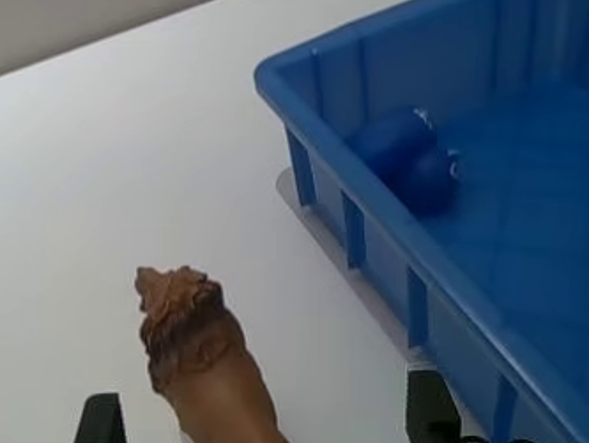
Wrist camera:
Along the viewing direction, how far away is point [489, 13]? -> about 32.9 cm
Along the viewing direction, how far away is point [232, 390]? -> about 20.4 cm
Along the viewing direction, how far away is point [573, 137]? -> about 33.9 cm
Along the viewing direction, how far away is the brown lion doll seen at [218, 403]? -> about 20.2 cm
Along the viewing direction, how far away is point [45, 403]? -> about 27.4 cm
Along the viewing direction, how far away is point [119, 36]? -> about 47.4 cm
